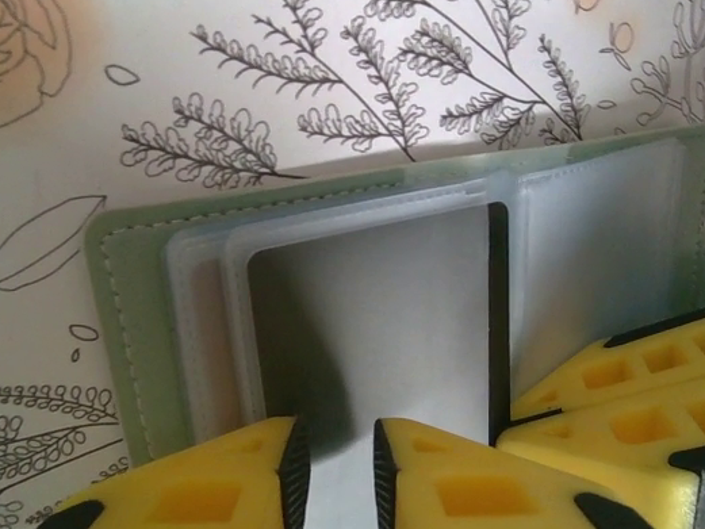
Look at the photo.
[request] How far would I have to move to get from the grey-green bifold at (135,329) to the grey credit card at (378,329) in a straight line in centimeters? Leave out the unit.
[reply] 4.4
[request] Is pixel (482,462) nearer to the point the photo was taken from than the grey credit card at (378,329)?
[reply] yes
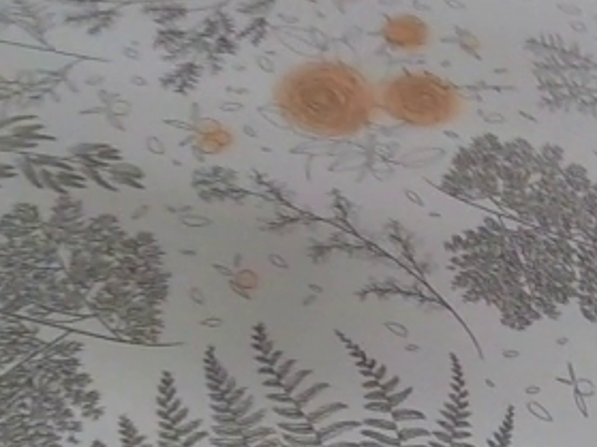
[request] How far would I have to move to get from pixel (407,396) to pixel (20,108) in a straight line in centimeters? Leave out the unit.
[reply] 19.4
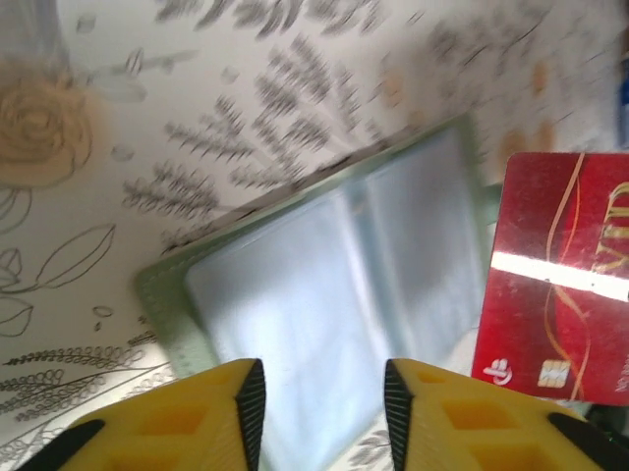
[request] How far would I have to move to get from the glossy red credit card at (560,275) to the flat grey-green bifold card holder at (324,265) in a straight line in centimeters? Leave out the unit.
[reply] 7.5
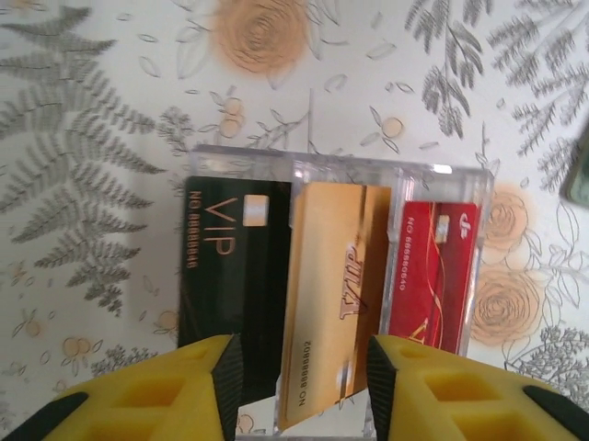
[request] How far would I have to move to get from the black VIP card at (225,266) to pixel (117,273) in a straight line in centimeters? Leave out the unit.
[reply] 10.0
